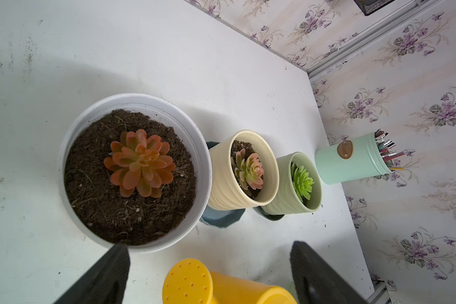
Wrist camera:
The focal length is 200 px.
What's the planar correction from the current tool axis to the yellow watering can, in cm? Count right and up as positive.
-0.6, -10.3
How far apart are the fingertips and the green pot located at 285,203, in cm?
29.3
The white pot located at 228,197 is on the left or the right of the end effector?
right
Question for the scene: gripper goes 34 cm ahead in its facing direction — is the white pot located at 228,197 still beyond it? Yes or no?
no
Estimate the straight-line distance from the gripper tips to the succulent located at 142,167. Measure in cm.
11.2
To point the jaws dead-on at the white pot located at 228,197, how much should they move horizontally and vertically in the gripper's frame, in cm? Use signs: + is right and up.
2.3, -10.5
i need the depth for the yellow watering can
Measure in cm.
17.3
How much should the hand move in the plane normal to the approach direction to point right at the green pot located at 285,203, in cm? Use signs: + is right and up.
13.0, -16.6
